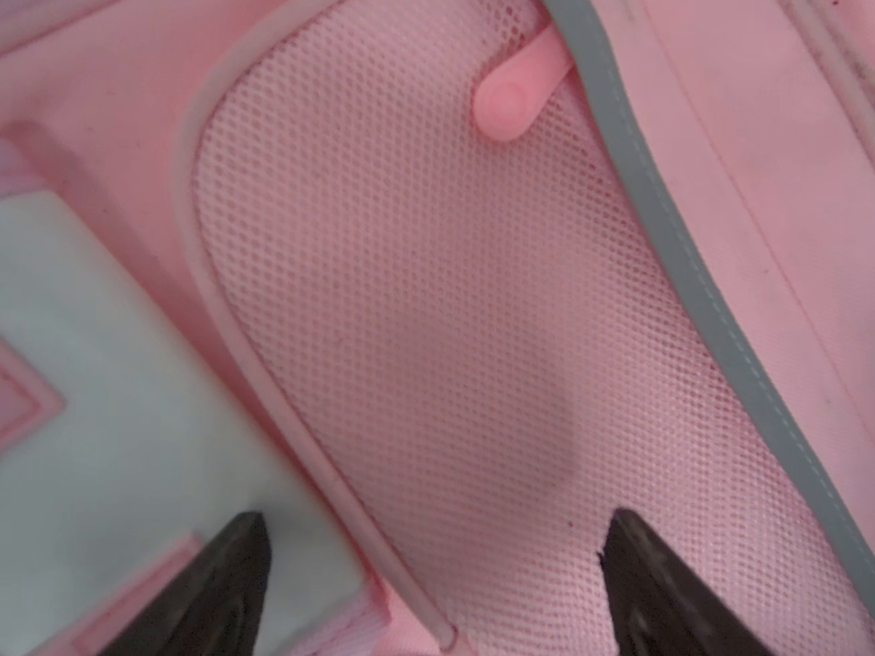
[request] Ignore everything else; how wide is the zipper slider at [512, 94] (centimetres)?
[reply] around 1.3 cm
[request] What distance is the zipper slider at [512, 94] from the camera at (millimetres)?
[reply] around 100 mm
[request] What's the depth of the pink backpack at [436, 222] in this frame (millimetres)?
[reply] around 103 mm
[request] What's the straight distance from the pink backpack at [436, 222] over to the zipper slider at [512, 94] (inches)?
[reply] around 1.2 in
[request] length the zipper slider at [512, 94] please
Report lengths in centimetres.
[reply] around 2.6 cm
